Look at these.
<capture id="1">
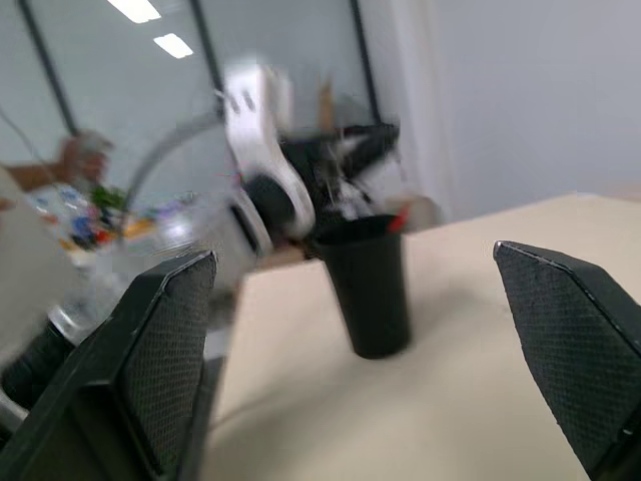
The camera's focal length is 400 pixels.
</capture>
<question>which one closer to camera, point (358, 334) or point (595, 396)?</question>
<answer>Point (595, 396) is closest.</answer>
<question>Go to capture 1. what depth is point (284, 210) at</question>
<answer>28.8 centimetres, roughly.</answer>
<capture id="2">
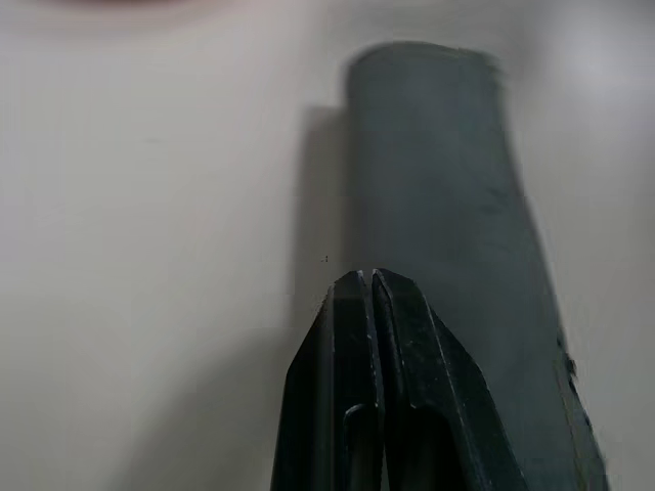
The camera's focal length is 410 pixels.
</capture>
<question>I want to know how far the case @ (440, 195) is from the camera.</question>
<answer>11.5 centimetres or so.</answer>
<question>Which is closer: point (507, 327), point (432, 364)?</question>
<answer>Point (432, 364) is the nearer one.</answer>
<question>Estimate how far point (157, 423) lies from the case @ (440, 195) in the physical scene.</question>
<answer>Around 10.0 centimetres.</answer>
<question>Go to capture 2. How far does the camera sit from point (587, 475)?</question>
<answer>Approximately 8.9 centimetres.</answer>
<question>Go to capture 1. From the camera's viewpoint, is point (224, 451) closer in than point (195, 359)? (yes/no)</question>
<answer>No</answer>
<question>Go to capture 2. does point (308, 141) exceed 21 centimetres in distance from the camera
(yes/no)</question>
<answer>No</answer>
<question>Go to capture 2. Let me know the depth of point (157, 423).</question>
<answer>It's 10.7 centimetres away.</answer>
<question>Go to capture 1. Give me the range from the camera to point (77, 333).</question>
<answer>That's 26.8 centimetres.</answer>
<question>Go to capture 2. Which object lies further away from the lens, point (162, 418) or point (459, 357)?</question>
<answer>That's point (162, 418).</answer>
